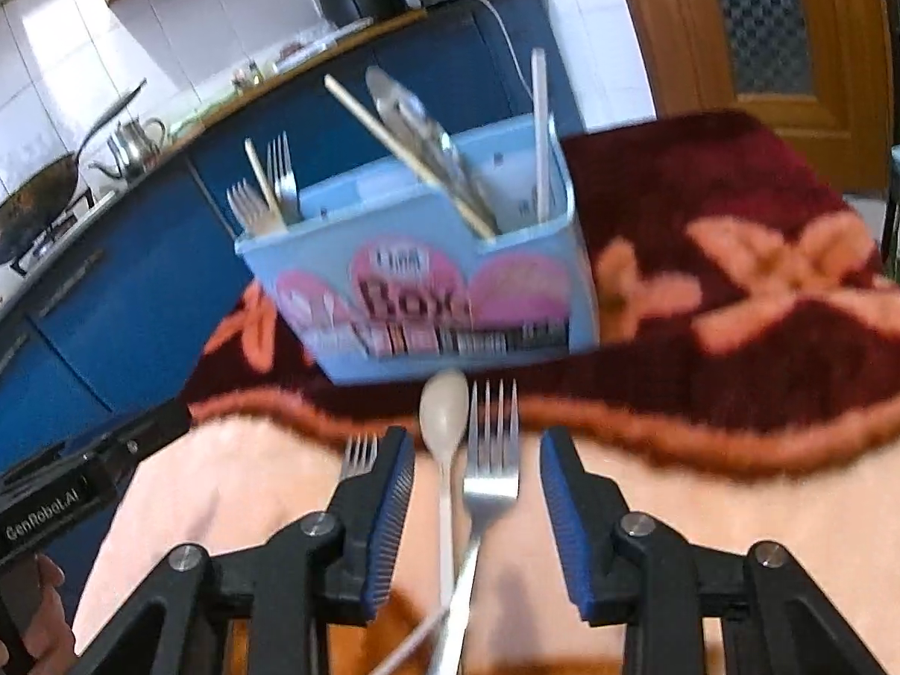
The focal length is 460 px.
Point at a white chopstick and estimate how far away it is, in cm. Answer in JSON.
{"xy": [333, 86], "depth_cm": 24.5}
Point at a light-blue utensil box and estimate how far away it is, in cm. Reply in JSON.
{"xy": [383, 281], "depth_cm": 23.1}
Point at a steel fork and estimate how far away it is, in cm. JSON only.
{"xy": [491, 463], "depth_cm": 20.6}
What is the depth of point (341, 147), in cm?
85.1
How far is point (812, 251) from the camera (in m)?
0.227
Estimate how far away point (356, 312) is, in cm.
25.0
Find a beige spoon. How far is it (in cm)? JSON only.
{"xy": [445, 396], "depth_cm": 24.4}
